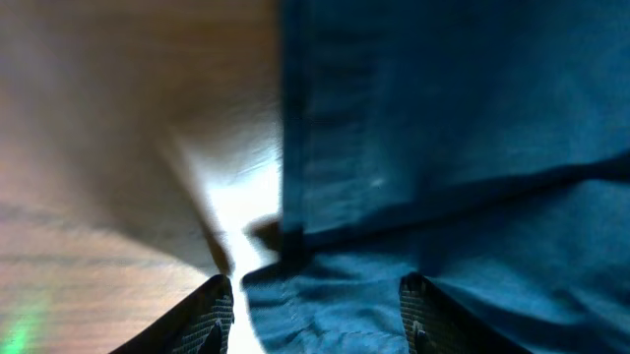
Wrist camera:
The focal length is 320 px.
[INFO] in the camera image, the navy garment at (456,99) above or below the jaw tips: above
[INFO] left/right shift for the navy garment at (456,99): right 0.031 m
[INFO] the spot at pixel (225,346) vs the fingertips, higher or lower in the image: lower
